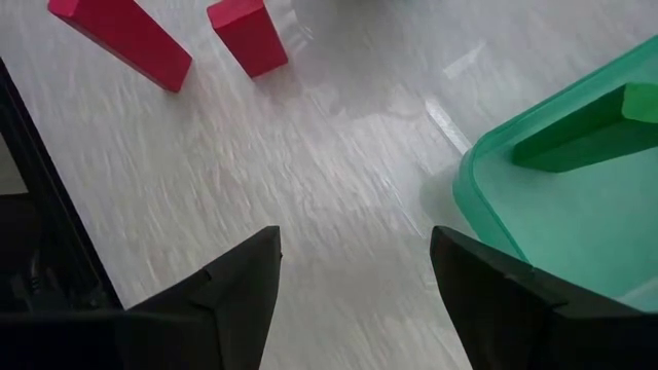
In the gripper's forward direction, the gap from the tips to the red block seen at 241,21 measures 4.2in.
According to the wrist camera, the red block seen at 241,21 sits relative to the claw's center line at 3.0in up.
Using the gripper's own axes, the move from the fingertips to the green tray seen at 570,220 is 5.5in to the right, 1.4in down and 3.5in forward.
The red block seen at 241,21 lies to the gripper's left.
